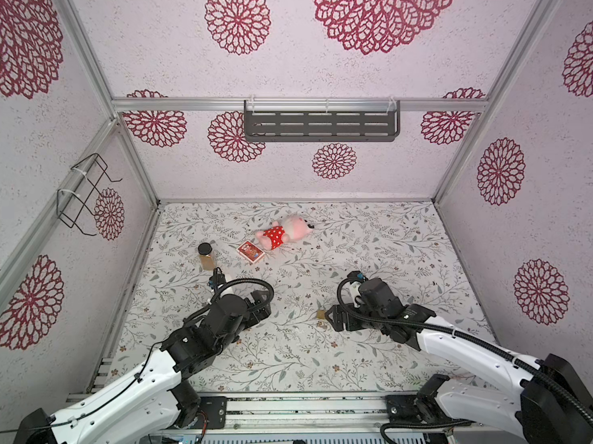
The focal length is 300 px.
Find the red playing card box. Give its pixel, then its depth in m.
(250, 251), 1.055 m
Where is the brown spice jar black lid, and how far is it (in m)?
(208, 261), 0.980 m
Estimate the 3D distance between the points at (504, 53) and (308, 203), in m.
0.766
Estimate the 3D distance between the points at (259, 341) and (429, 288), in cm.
57.4
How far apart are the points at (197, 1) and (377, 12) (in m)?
0.461
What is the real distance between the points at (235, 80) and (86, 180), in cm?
51.0
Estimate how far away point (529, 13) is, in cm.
77.2
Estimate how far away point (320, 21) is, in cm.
79.1
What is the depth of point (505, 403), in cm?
50.9
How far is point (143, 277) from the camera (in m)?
1.012
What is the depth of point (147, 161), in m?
1.130
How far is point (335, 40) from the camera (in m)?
0.821
